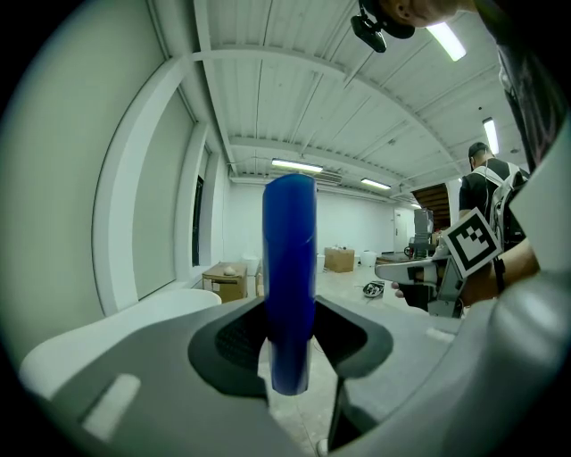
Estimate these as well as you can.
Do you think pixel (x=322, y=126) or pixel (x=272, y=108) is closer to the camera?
Pixel (x=272, y=108).
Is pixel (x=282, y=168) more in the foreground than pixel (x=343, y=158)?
No.
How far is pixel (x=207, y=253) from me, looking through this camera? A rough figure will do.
2.1 meters.
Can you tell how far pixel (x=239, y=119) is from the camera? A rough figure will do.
1.8 meters.
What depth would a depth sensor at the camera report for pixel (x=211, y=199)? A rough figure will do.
2.2 meters.
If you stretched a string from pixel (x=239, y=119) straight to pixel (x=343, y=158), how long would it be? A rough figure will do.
2.2 meters.
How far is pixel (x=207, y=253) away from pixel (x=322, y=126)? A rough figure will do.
2.9 meters.
